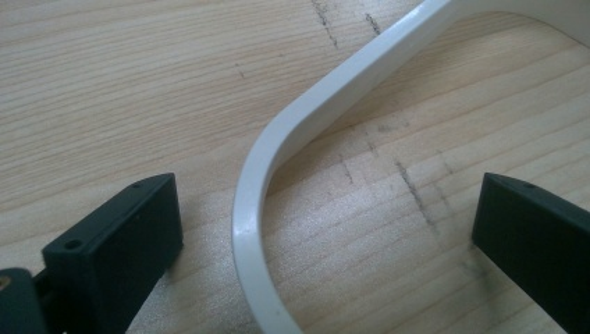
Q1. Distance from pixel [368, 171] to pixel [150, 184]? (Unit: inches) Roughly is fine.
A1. The distance is about 3 inches.

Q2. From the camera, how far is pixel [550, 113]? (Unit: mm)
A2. Approximately 120 millimetres.

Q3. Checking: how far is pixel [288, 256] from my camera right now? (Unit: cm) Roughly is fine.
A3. About 10 centimetres from the camera.

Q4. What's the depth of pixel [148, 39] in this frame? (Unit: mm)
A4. I'd estimate 129 millimetres.

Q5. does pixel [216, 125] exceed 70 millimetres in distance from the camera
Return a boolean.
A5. True

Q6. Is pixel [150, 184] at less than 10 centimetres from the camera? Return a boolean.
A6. True

